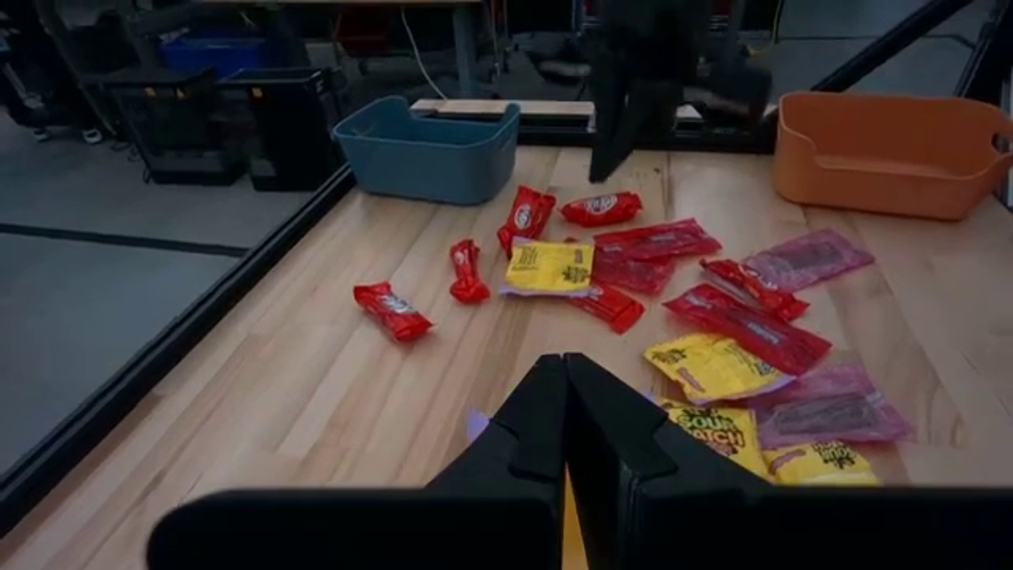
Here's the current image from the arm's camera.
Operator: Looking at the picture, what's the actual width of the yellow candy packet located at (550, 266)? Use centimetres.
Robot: Looks like 7.4 cm.
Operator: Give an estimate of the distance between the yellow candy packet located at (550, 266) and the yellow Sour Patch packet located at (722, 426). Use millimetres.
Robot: They're about 210 mm apart.
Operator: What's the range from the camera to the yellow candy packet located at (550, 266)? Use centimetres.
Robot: 46.6 cm or so.
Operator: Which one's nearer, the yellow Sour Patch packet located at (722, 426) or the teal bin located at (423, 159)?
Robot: The yellow Sour Patch packet is nearer.
